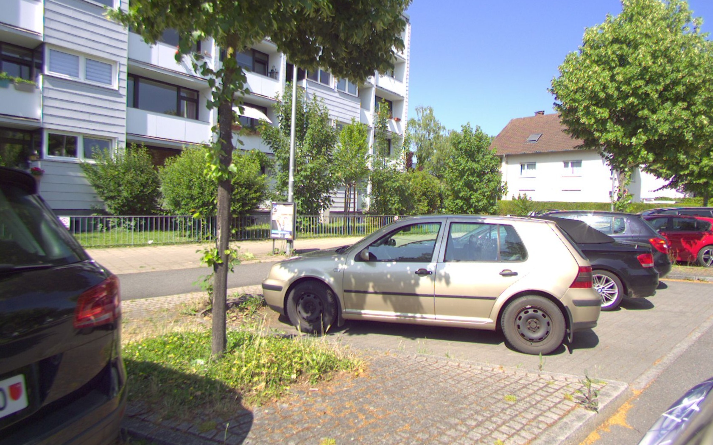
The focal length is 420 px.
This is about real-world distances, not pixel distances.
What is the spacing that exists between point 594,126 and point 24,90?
1629cm

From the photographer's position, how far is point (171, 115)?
53.7 ft

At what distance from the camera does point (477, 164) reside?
27.2 m

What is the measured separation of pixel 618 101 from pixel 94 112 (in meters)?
15.8

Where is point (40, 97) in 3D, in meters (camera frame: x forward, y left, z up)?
(12.81, 10.05, 3.81)

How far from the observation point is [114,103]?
1452cm

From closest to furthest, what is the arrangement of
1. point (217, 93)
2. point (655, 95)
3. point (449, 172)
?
point (217, 93) < point (655, 95) < point (449, 172)

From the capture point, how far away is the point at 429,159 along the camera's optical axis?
6541 cm

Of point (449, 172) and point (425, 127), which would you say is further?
point (425, 127)

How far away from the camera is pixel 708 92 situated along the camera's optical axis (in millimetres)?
9463

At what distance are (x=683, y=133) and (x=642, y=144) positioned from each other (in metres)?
1.18

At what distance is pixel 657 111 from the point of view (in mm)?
10145

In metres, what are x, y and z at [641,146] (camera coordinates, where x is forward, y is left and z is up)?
(10.12, -6.65, 1.74)

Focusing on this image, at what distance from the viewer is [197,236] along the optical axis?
12.3m

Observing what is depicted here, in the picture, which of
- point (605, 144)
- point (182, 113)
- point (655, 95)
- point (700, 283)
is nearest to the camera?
point (700, 283)

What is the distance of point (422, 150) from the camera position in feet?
213

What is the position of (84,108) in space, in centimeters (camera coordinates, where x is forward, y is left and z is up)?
(1378, 925, 371)

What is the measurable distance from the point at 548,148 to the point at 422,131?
25.4 meters

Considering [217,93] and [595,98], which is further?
[595,98]

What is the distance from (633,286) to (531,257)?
2.98 meters

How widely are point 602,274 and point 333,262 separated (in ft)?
14.3

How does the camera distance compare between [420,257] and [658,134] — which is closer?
[420,257]

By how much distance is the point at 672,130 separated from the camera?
10.0 metres
